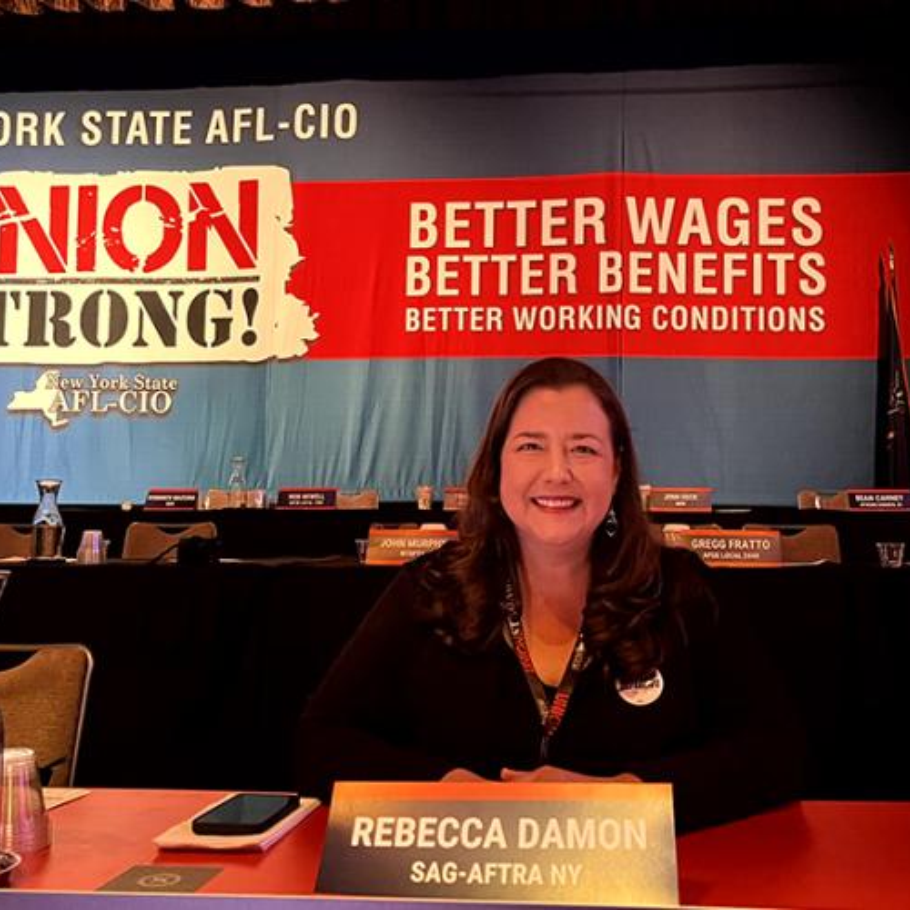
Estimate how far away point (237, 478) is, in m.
6.348
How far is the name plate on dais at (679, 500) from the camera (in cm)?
506.6
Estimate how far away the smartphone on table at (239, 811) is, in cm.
103.5
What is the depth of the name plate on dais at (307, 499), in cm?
511.7
